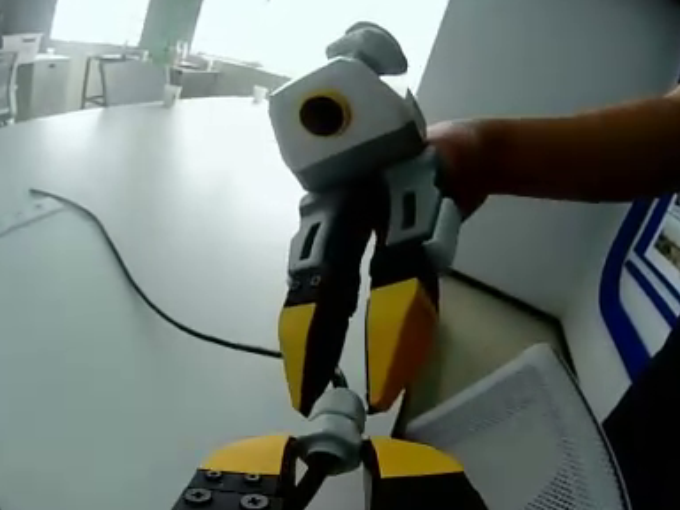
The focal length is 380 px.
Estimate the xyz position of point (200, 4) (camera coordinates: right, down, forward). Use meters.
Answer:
(-1.149, -2.140, 2.502)

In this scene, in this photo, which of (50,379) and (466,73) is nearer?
(50,379)

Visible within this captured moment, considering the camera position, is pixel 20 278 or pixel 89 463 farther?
pixel 20 278

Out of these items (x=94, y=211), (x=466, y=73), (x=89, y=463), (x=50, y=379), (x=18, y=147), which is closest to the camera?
(x=89, y=463)

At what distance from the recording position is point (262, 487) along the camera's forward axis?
7.9 cm

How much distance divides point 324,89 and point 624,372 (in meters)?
1.923

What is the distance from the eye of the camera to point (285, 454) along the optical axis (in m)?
0.096

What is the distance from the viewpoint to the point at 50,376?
0.257 m

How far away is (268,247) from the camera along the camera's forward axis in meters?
0.586

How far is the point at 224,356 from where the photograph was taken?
1.191ft

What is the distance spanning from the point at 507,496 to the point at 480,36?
2.411 m

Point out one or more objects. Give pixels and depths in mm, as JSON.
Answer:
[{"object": "gland", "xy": [332, 424], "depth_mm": 113}]

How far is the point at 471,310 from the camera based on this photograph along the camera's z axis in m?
2.188

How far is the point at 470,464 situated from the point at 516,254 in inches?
88.81

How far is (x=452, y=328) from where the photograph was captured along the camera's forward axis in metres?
1.963

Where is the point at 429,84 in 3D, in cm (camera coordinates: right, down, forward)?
(57.1, -108.8, 216.6)

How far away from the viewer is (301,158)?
0.203 m

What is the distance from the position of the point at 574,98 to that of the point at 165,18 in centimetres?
330.8
